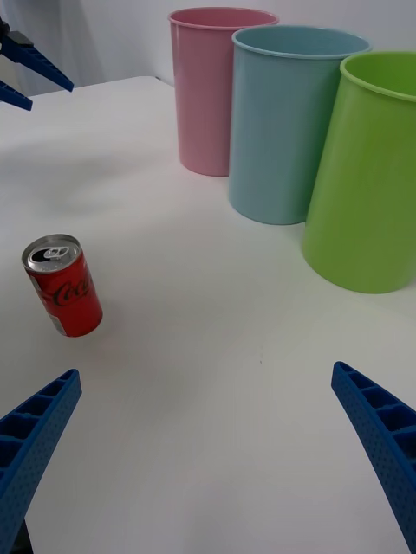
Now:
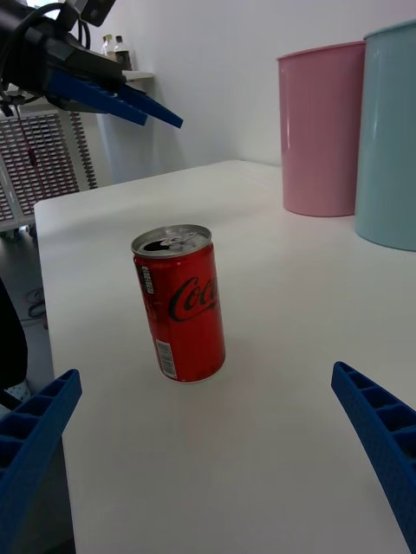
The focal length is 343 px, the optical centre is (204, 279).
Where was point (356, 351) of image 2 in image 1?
[190, 313]
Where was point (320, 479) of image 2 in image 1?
[144, 397]
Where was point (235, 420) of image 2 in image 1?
[102, 363]
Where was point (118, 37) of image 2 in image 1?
out of view
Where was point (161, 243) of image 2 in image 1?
[44, 254]
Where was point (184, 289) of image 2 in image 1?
[62, 288]
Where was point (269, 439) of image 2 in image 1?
[120, 375]
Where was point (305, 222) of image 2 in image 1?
[192, 180]
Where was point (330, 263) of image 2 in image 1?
[197, 231]
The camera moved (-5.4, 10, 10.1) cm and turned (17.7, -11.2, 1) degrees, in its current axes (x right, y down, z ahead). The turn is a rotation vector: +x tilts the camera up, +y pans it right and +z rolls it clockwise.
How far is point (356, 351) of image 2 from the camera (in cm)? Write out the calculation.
Match in image 1: (190, 313)
Lens distortion: small
Corrected for the turn = (190, 313) rotated by (-17.7, 11.2, -1) degrees = (261, 428)
Shift in x = 261 - 356 = -95 px
Pixels from centre = 261 - 204 = 57 px
Depth = (focal length * move right - pixels from centre * move ahead) / shift = (343 * (-5.4) - 57 * 10.1) / (-95) = (-1852.2 - 575.7) / (-95) = -2427.9 / (-95) = 25.6 cm
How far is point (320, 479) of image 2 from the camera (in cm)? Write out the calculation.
Match in image 1: (144, 397)
Lens distortion: too large to triangulate
Estimated depth: about 17.1 cm
